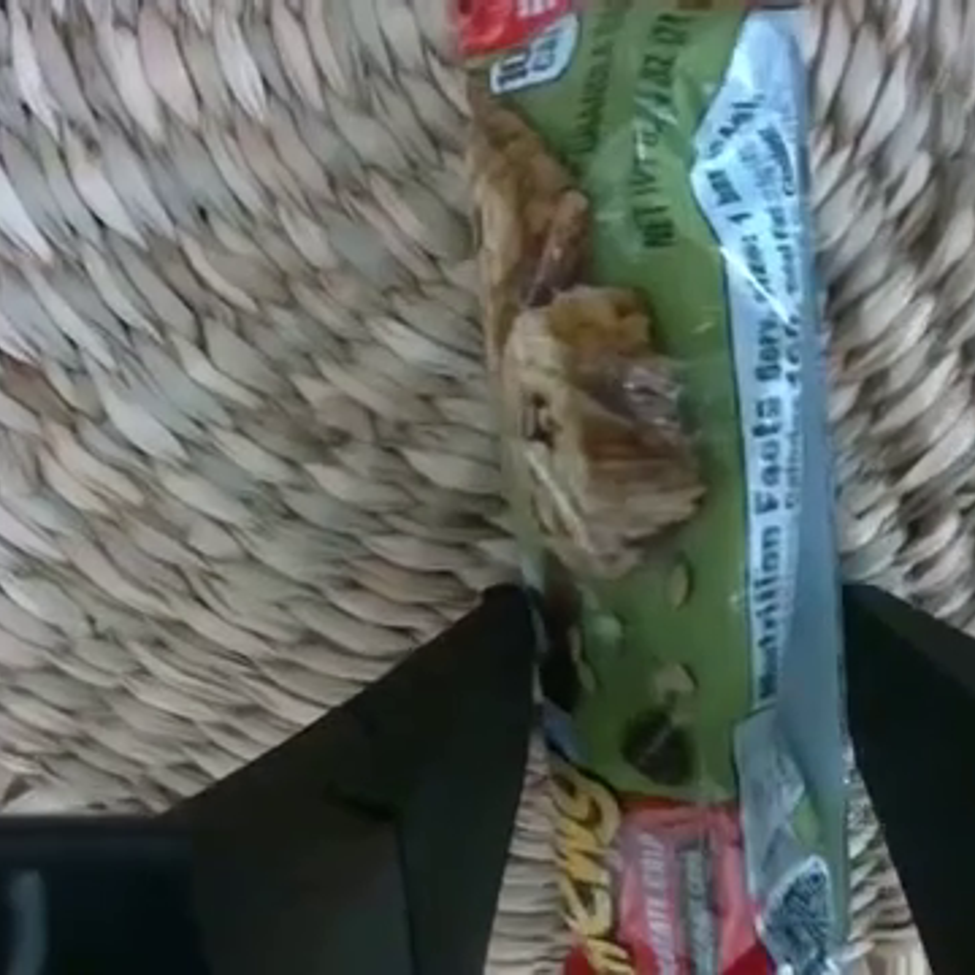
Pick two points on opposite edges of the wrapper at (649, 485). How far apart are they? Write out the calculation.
Real span ≈ 3.2 cm
Edge pixels: (513, 495), (826, 474)
Span in the image = √((826 − 513)² + (495 − 474)²) = 314 px
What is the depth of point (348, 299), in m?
0.103
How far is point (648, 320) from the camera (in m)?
0.081
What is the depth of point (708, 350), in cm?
8.1
